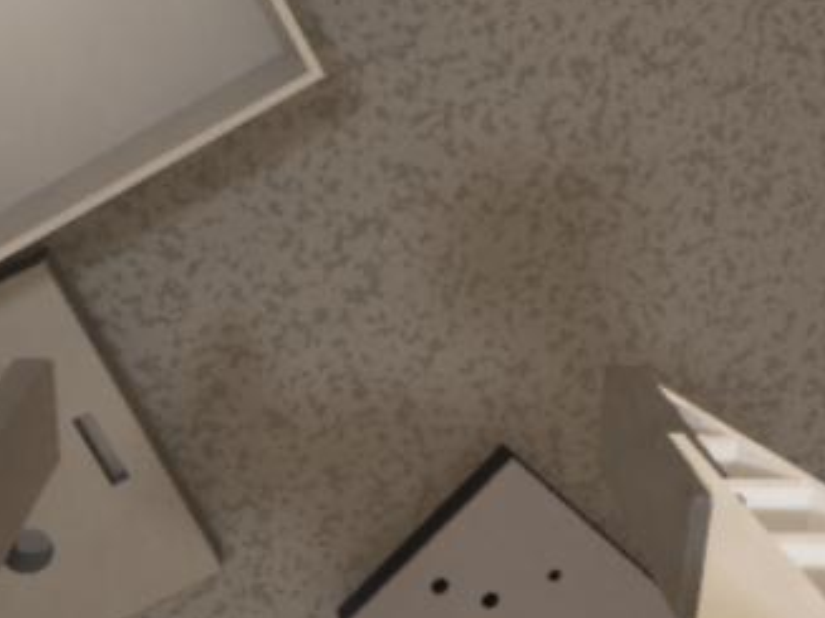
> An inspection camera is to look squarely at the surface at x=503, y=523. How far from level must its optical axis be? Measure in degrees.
90
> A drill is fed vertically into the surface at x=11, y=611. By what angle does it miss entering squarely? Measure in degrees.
0
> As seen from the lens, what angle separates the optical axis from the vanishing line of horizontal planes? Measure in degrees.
66
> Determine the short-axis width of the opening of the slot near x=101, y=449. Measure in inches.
0.2
